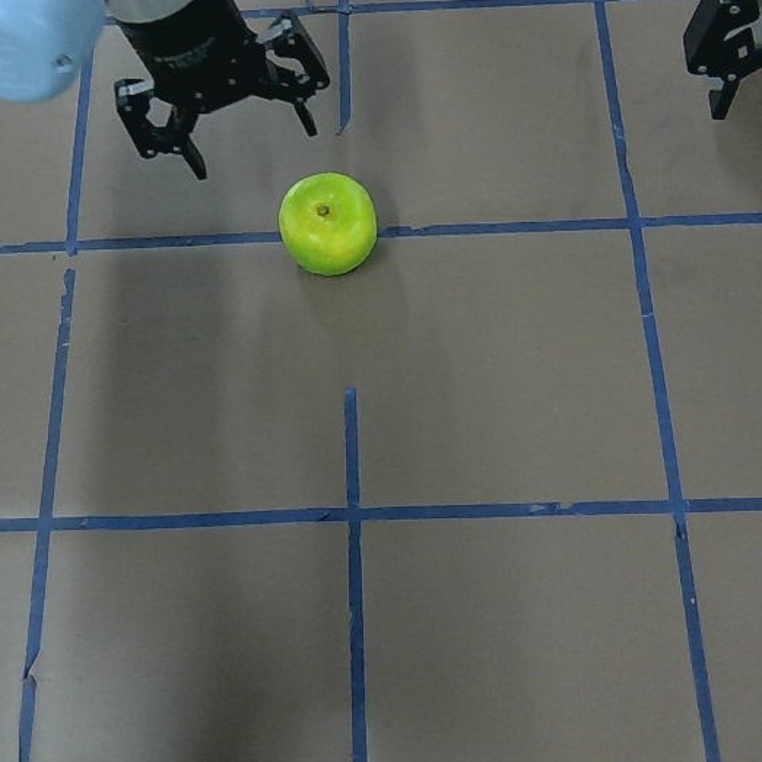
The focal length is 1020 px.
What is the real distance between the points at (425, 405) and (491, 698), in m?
0.219
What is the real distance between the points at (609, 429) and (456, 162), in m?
0.266
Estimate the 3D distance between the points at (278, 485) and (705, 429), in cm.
33.8
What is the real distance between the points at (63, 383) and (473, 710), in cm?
40.5
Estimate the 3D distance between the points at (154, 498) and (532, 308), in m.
0.342
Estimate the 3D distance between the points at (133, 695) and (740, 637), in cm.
44.2
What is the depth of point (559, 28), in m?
0.956
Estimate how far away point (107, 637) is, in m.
0.760
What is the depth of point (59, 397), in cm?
83.5
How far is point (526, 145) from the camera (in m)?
0.909
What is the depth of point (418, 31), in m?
0.970
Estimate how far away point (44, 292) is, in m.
0.873
